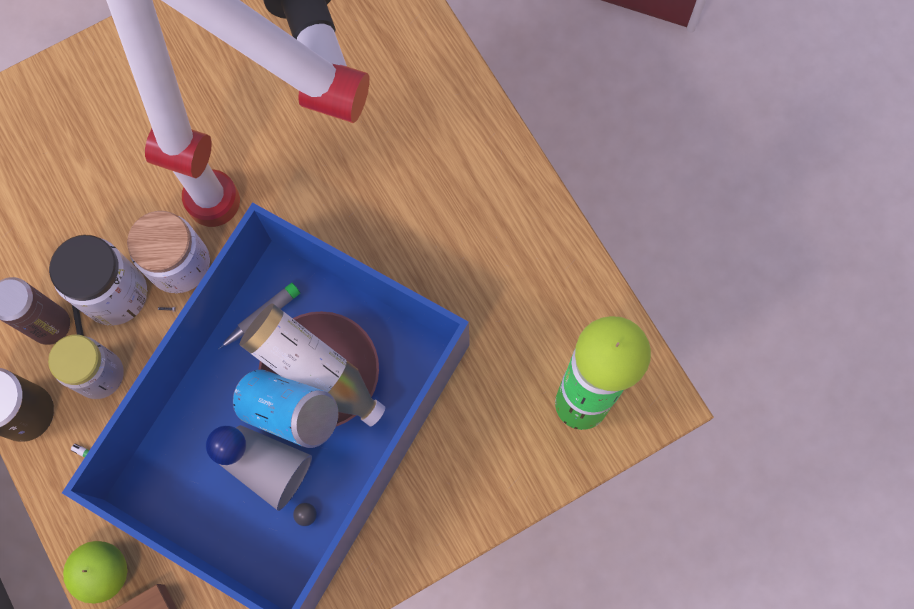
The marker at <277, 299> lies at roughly 4.7 ft from the camera.
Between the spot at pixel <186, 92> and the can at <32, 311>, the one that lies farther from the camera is the spot at pixel <186, 92>.
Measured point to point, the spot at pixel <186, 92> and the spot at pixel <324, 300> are 1.2 ft apart.
